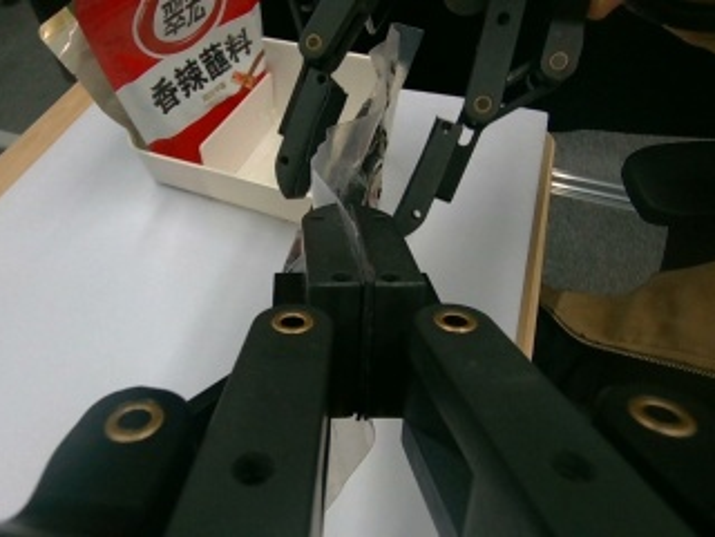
### What's the range from the camera to the point at column 481, row 148 (cm)?
The point at column 481, row 148 sits about 50.0 cm away.

### Of the point at column 103, row 124 and the point at column 27, row 291, which sits deeper in the scene?
Looks like the point at column 103, row 124.

### How far is the point at column 461, row 482 from me, looking through this camera (cm)?
I'd say 6.9 cm.

